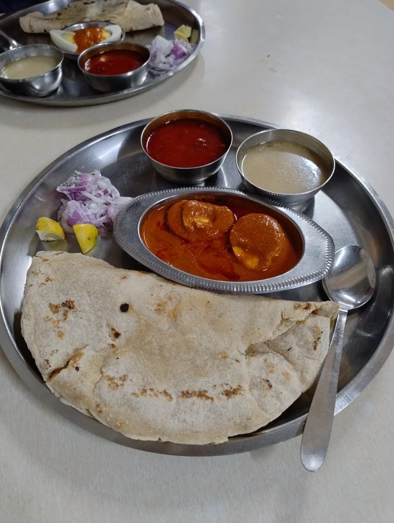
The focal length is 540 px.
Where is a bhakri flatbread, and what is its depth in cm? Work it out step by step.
Pixel: (168, 350)
Opposite edges: (21, 321), (314, 376)
Apparent size = sqrt((314 - 21)^2 + (376 - 321)^2) = 298 px
Real size ≈ 19.6 cm
Depth = focal length * real size / apparent size = 540 * 19.6 / 298 = 35.5 cm
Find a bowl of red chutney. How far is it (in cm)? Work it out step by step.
Pixel: (186, 145)
Opposite edges: (141, 146), (231, 144)
Apparent size = sqrt((231 - 141)^2 + (146 - 144)^2) = 90 px
Real size ≈ 7.9 cm
Depth = focal length * real size / apparent size = 540 * 7.9 / 90 = 47.4 cm
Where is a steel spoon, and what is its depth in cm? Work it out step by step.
Pixel: (348, 298)
Opposite edges: (309, 469), (357, 246)
Apparent size = sqrt((357 - 309)^2 + (469 - 246)^2) = 228 px
Real size ≈ 15.8 cm
Depth = focal length * real size / apparent size = 540 * 15.8 / 228 = 37.4 cm
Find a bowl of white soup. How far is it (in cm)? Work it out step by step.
Pixel: (284, 164)
Opposite edges: (236, 158), (333, 171)
Apparent size = sqrt((333 - 236)^2 + (171 - 158)^2) = 98 px
Real size ≈ 8.4 cm
Depth = focal length * real size / apparent size = 540 * 8.4 / 98 = 46.3 cm
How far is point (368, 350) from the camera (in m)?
0.37
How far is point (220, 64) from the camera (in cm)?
62.6
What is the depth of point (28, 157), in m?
0.51
